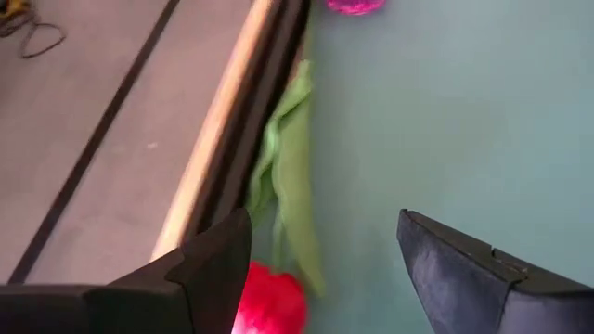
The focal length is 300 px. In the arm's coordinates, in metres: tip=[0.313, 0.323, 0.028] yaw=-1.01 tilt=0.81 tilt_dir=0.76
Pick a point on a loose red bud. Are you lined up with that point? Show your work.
Loose red bud: pixel (270, 303)
Going straight down, the gripper lands at: (335, 238)
Error right in the image: about -0.021 m
Error up in the image: about -0.027 m
Image right, in the arm's axes = (cos(yaw), sin(yaw)) = (cos(-1.01), sin(-1.01)) = (0.532, -0.847)
Image up, in the arm's axes = (-sin(yaw), cos(yaw)) = (0.847, 0.532)
Move = error right * image right + error up * image up = -0.021 * (0.532, -0.847) + (-0.027) * (0.847, 0.532) = (-0.034, 0.003) m
New position = tip + move = (0.313, 0.323) + (-0.034, 0.003) = (0.279, 0.326) m
Distance to move = sqrt((-0.034)^2 + 0.003^2) = 0.034 m
Lined up (within 0.02 m)? 0.034 >= 0.02, so no
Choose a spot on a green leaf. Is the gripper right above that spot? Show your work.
Green leaf: pixel (290, 176)
Going straight down, the gripper lands at: (335, 238)
Error right in the image: about -0.016 m
Error up in the image: about 0.023 m
Image right, in the arm's axes = (cos(yaw), sin(yaw)) = (cos(-1.01), sin(-1.01)) = (0.532, -0.847)
Image up, in the arm's axes = (-sin(yaw), cos(yaw)) = (0.847, 0.532)
Move = error right * image right + error up * image up = -0.016 * (0.532, -0.847) + 0.023 * (0.847, 0.532) = (0.011, 0.026) m
New position = tip + move = (0.313, 0.323) + (0.011, 0.026) = (0.324, 0.349) m
Distance to move = sqrt(0.011^2 + 0.026^2) = 0.028 m
Lined up (within 0.02 m)? 0.028 >= 0.02, so no
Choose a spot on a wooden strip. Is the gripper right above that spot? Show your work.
Wooden strip: pixel (217, 113)
Going straight down, the gripper lands at: (335, 238)
Error right in the image: about -0.056 m
Error up in the image: about 0.063 m
Image right, in the arm's axes = (cos(yaw), sin(yaw)) = (cos(-1.01), sin(-1.01)) = (0.532, -0.847)
Image up, in the arm's axes = (-sin(yaw), cos(yaw)) = (0.847, 0.532)
Move = error right * image right + error up * image up = -0.056 * (0.532, -0.847) + 0.063 * (0.847, 0.532) = (0.024, 0.081) m
New position = tip + move = (0.313, 0.323) + (0.024, 0.081) = (0.337, 0.404) m
Distance to move = sqrt(0.024^2 + 0.081^2) = 0.084 m
Lined up (within 0.02 m)? 0.084 >= 0.02, so no
